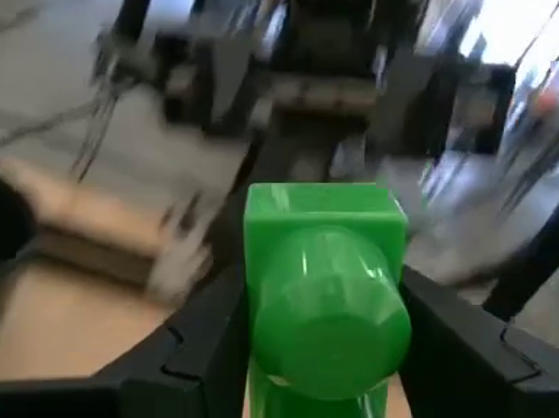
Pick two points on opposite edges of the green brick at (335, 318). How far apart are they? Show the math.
True size ~ 2.7 cm
Opposite edges: (249, 322), (408, 316)
Size in the image = sqrt((408 - 249)**2 + (322 - 316)**2) = 159 px
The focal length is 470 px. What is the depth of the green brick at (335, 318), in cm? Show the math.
Distance = focal length * true size / size in the image = 470 * 2.7 / 159 = 8.0 cm
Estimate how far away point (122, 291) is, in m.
0.586
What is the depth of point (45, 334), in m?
0.493
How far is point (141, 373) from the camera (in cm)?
6.0
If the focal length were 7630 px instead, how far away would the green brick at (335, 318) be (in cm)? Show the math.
Distance = focal length * true size / size in the image = 7630 * 2.7 / 159 = 129.6 cm
